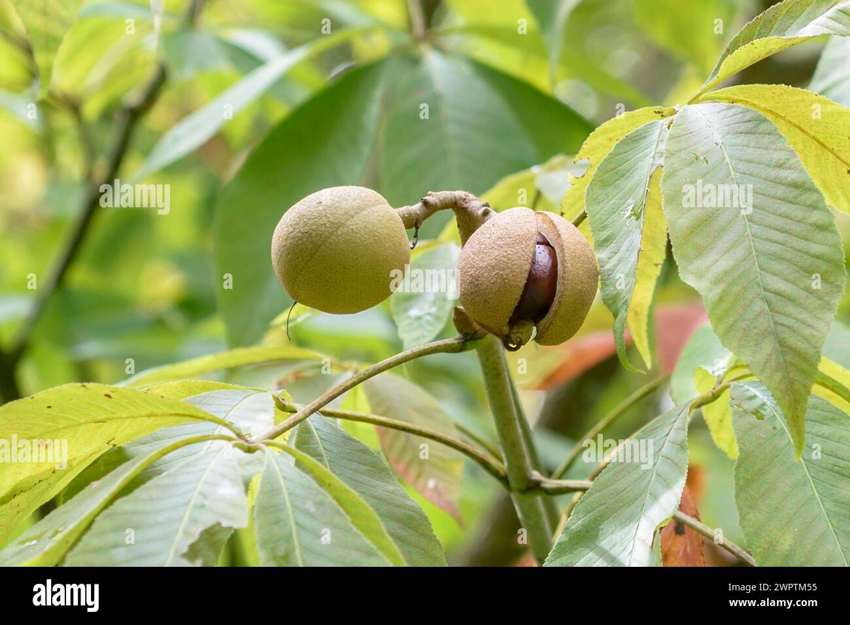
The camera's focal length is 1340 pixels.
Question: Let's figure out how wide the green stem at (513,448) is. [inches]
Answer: 0.3 inches

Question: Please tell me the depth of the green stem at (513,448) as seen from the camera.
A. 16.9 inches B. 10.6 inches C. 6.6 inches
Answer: A

